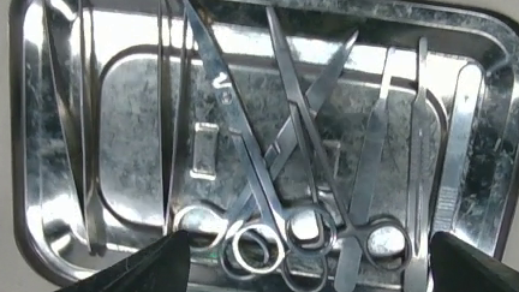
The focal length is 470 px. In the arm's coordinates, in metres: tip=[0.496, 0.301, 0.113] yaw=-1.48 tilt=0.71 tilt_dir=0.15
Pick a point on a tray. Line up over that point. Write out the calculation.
Tray: at (120, 137)
Where the gripper would land: (320, 195)
Offset right in the image ~ -0.099 m
Offset up in the image ~ 0.029 m
Image right, in the arm's axes = (cos(yaw), sin(yaw)) = (cos(-1.48), sin(-1.48)) = (0.091, -0.996)
Image up, in the arm's axes = (-sin(yaw), cos(yaw)) = (0.996, 0.091)
Move = offset right * image right + offset up * image up = -0.099 * (0.091, -0.996) + 0.029 * (0.996, 0.091) = (0.020, 0.101) m
Goal = tip + move = (0.496, 0.301) + (0.020, 0.101) = (0.516, 0.402) m
Length of the move = sqrt(0.020**2 + 0.101**2) = 0.103 m
Already lined up (within 0.02 m)? 0.103 >= 0.02, so no
